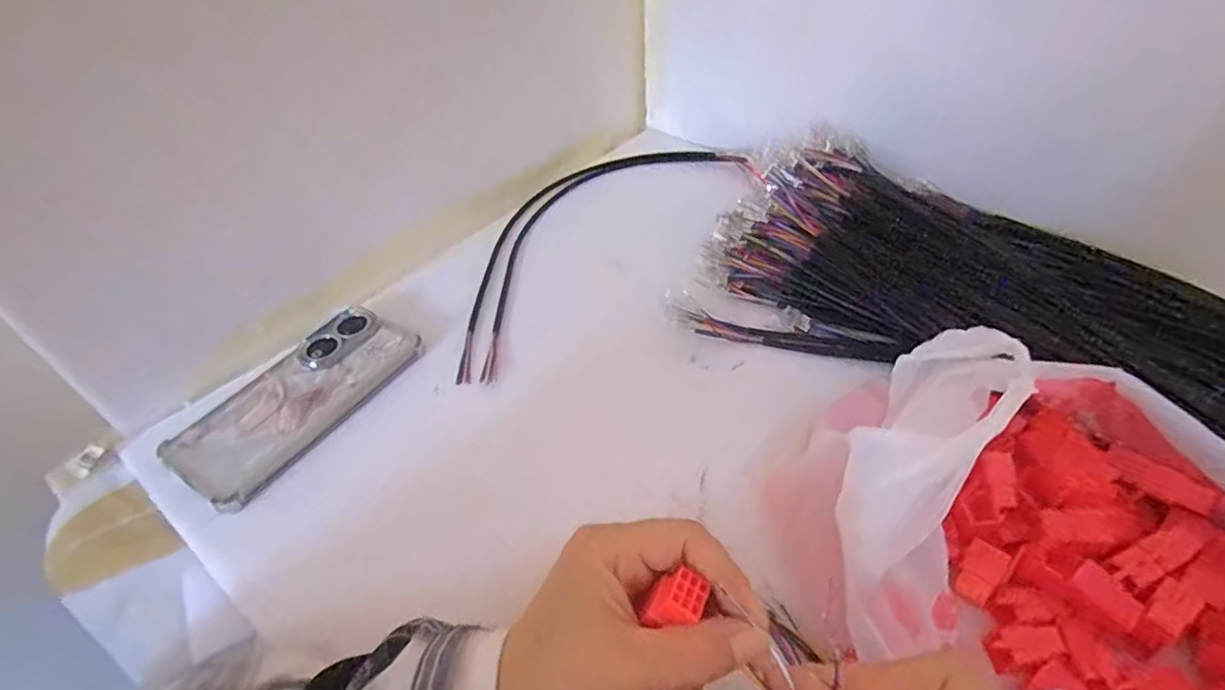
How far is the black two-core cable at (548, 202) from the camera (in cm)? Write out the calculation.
Opposite edges: (458, 383), (747, 155)
Real size across the view ≈ 32.7 cm
Apparent size = sqrt((747 - 458)^2 + (383 - 155)^2) = 368 px
Focal length ≈ 620 px
Distance from the camera = focal length * real size / apparent size = 620 * 32.7 / 368 = 55.1 cm
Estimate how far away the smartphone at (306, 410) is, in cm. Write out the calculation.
Opposite edges: (189, 487), (384, 319)
Real size across the view ≈ 17.4 cm
Apparent size = sqrt((384 - 189)^2 + (487 - 319)^2) = 257 px
Distance from the camera = focal length * real size / apparent size = 620 * 17.4 / 257 = 42.0 cm
